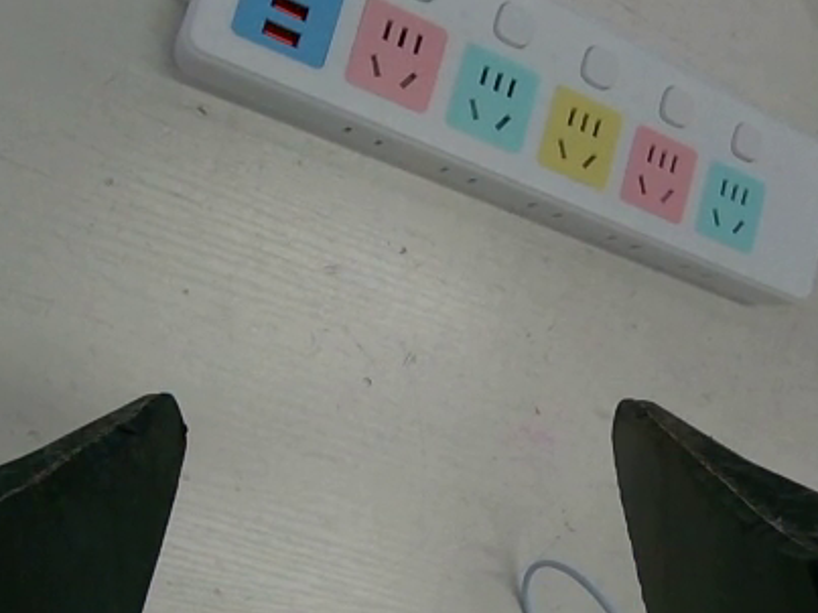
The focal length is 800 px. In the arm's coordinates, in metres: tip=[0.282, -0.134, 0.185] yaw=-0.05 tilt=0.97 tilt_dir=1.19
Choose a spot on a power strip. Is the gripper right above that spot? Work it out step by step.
Power strip: at (337, 21)
Going straight down, the gripper lands at: (218, 374)
Error right in the picture: about 0.034 m
Error up in the picture: about 0.128 m
Picture right, in the arm's axes = (cos(yaw), sin(yaw)) = (cos(-0.05), sin(-0.05)) = (0.999, -0.050)
Picture up, in the arm's axes = (-sin(yaw), cos(yaw)) = (0.050, 0.999)
Move = error right * picture right + error up * picture up = 0.034 * (0.999, -0.050) + 0.128 * (0.050, 0.999) = (0.040, 0.126) m
Target = tip + move = (0.282, -0.134) + (0.040, 0.126) = (0.322, -0.008) m
Length of the move = sqrt(0.040^2 + 0.126^2) = 0.132 m
Lined up (within 0.02 m)? 0.132 >= 0.02, so no
